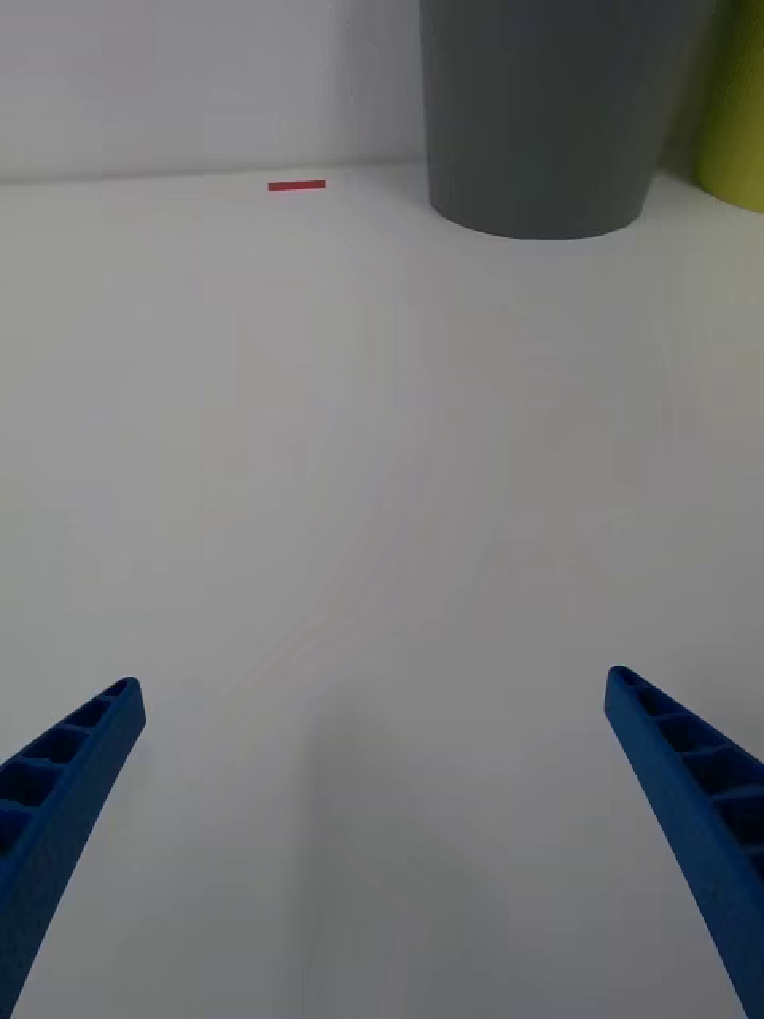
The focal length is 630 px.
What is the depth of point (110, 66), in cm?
45.5
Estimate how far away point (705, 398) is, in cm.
28.8
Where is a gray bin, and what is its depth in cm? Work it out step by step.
Location: (551, 113)
Endpoints: (425, 120), (672, 120)
Size in the image = 672 − 425 = 247 px
Actual size ≈ 15.5 cm
Depth = focal length × actual size ÷ size in the image = 630 × 15.5 ÷ 247 = 39.5 cm
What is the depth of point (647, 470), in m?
0.254
